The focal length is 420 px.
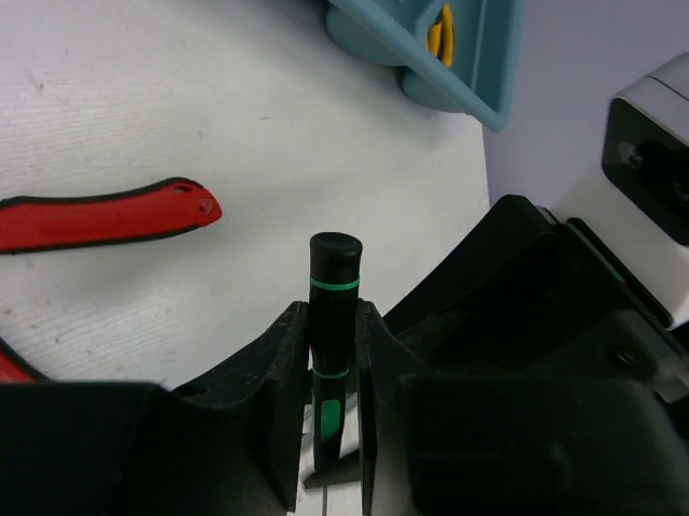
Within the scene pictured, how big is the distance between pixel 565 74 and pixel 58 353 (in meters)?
0.660

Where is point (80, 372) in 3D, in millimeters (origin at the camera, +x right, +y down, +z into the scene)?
(-172, 70, 268)

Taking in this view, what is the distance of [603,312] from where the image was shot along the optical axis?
141 mm

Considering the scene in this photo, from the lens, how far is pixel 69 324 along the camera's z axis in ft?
0.860

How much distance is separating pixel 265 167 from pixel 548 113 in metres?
0.457

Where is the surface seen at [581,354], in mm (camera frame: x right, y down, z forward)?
(76, 29, 135)

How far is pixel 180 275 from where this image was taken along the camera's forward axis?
0.314m

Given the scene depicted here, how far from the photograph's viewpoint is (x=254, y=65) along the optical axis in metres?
0.351

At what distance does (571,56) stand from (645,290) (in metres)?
0.553

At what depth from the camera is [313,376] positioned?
0.153 m

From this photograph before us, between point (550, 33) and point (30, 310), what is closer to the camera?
point (30, 310)

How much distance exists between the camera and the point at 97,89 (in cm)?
26.7

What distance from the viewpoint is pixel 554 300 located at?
0.507ft

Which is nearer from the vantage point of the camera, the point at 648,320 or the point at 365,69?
the point at 648,320

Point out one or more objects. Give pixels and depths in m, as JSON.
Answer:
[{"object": "black-and-green screwdriver", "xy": [335, 282], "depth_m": 0.136}]

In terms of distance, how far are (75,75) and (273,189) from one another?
16.3 centimetres

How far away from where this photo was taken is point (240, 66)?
34.2cm

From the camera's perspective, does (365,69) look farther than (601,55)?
No
